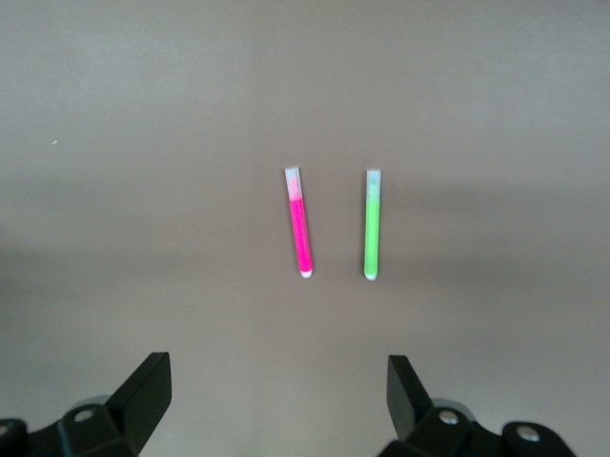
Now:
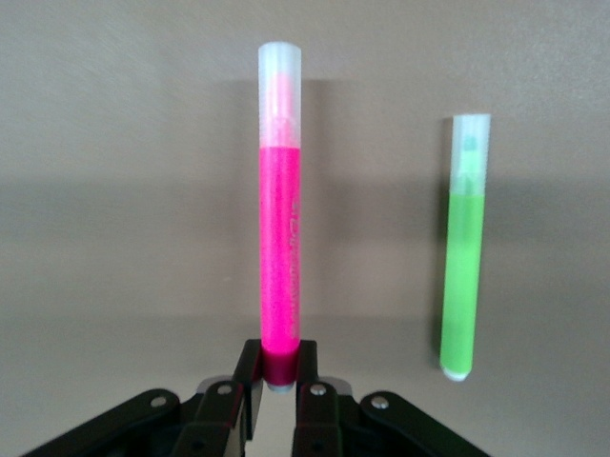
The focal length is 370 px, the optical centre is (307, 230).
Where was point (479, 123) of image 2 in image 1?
[376, 173]
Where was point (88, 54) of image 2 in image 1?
[222, 142]
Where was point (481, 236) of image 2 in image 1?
[380, 217]
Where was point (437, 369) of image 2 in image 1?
[363, 275]
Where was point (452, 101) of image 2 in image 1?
[366, 163]
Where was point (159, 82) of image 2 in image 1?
[250, 153]
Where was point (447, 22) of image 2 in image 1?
[363, 134]
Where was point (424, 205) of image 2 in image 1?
[356, 204]
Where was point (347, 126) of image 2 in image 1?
[325, 172]
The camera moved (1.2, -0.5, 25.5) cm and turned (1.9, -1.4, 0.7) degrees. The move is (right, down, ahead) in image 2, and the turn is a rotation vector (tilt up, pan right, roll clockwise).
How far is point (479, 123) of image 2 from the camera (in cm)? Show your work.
Match in image 1: (376, 173)
Lens distortion: small
Corrected for the turn = (376, 173) rotated by (-1.9, 1.4, -0.7) degrees = (384, 184)
Parallax in x = 384 − 479 = -95 px
Pixels from centre = 384 − 307 = 77 px
Depth = (focal length × move right − pixels from centre × move ahead) ÷ parallax = (370 × 1.2 − 77 × 25.5) ÷ (-95) = (444 − 1963.5) ÷ (-95) = -1519.5 ÷ (-95) = 16.0 cm
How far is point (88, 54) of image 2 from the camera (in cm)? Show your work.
Match in image 1: (222, 142)
Lens distortion: small
Corrected for the turn = (222, 142) rotated by (-1.9, 1.4, -0.7) degrees = (231, 156)
Parallax in x = 231 − 88 = 143 px
Pixels from centre = 231 − 307 = -76 px
Depth = (focal length × move right − pixels from centre × move ahead) ÷ parallax = (370 × 1.2 − (-76) × 25.5) ÷ 143 = (444 − (-1938)) ÷ 143 = 2382 ÷ 143 = 16.7 cm
